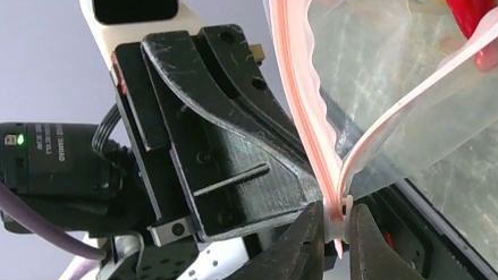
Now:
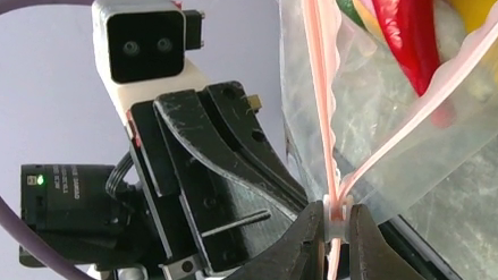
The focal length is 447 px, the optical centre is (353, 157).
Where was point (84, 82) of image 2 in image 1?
[81, 35]
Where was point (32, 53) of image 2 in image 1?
[24, 2]
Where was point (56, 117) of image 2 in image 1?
[51, 72]
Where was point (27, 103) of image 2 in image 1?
[20, 56]
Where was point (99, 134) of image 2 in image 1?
[97, 92]
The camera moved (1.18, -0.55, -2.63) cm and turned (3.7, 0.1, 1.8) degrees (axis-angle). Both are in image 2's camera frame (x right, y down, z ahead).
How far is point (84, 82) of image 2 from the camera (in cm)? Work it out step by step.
Match in image 1: (81, 35)
Lens distortion: small
Corrected for the turn = (81, 35) rotated by (-3.7, -0.1, -1.8) degrees = (81, 74)
Disparity in y = 74 - 82 = -8 px, too small to triangulate
Estimated depth ≈ 57.9 cm
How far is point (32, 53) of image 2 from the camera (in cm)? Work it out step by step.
Match in image 1: (24, 2)
Lens distortion: too large to triangulate
Estimated depth ≈ 54.1 cm
